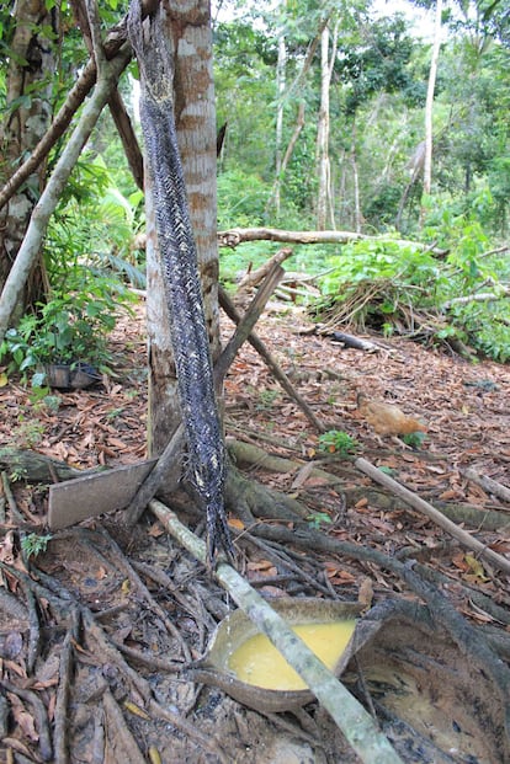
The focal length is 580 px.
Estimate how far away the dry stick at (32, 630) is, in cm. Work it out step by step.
Endpoints: (30, 587), (33, 673)
Real size ≈ 29.2 cm
Size in the image = √((33 - 30)² + (673 - 587)²) = 86 px
Depth = focal length · real size / size in the image = 580 · 29.2 / 86 = 196.9 cm
